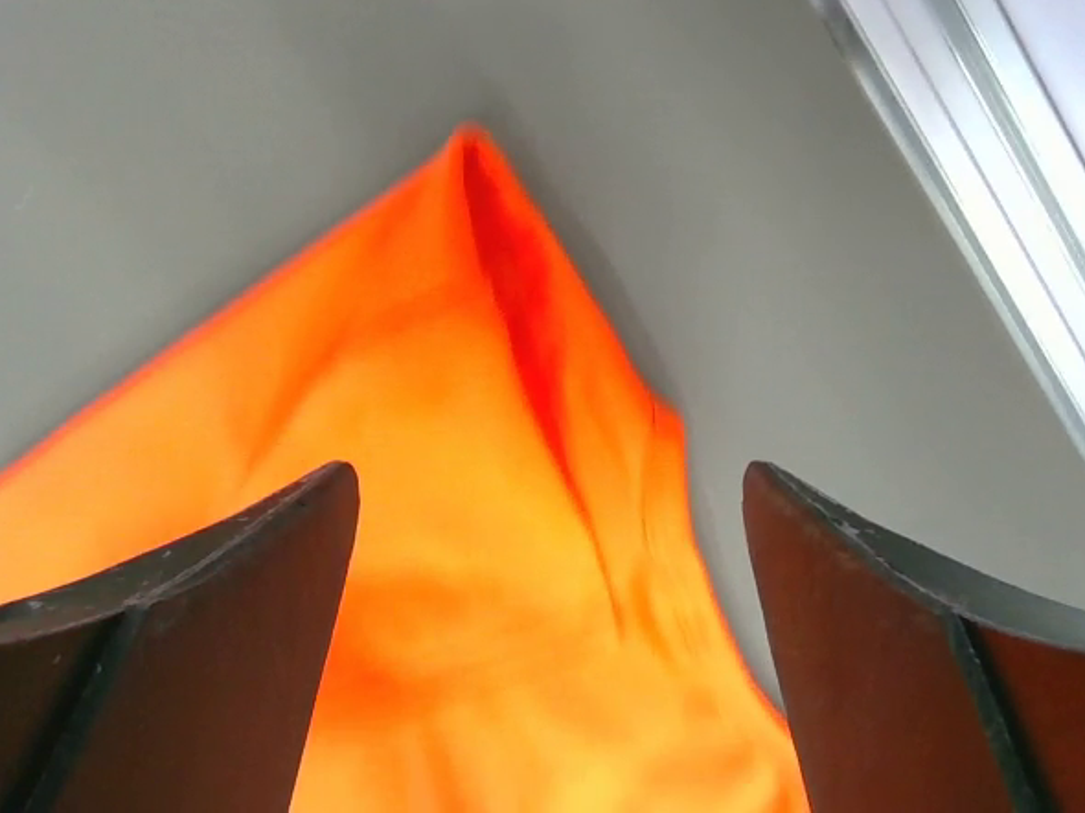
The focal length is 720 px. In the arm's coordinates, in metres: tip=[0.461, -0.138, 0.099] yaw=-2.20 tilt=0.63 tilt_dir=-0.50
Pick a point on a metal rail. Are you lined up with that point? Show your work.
Metal rail: pixel (1008, 243)
Spot straight below the gripper: (574, 381)
Offset right in the image ≈ 0.128 m
Offset up in the image ≈ 0.045 m
Image right, in the arm's axes = (cos(yaw), sin(yaw)) = (cos(-2.20), sin(-2.20)) = (-0.589, -0.808)
Image up, in the arm's axes = (-sin(yaw), cos(yaw)) = (0.808, -0.589)
Move = offset right · image right + offset up · image up = 0.128 · (-0.589, -0.808) + 0.045 · (0.808, -0.589) = (-0.039, -0.130) m
Target = tip + move = (0.461, -0.138) + (-0.039, -0.130) = (0.422, -0.268) m
Length of the move = √((-0.039)² + (-0.130)²) = 0.136 m
Lined up (within 0.02 m)? 0.136 ≥ 0.02, so no
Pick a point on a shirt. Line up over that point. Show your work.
Shirt: pixel (403, 484)
Spot straight below the gripper: (574, 381)
Offset right in the image ≈ -0.055 m
Offset up in the image ≈ -0.036 m
Image right, in the arm's axes = (cos(yaw), sin(yaw)) = (cos(-2.20), sin(-2.20)) = (-0.589, -0.808)
Image up, in the arm's axes = (-sin(yaw), cos(yaw)) = (0.808, -0.589)
Move = offset right · image right + offset up · image up = -0.055 · (-0.589, -0.808) + (-0.036) · (0.808, -0.589) = (0.003, 0.066) m
Target = tip + move = (0.461, -0.138) + (0.003, 0.066) = (0.464, -0.072) m
Length of the move = √(0.003² + 0.066²) = 0.066 m
Lined up before the move (within 0.02 m)? 0.066 ≥ 0.02, so no
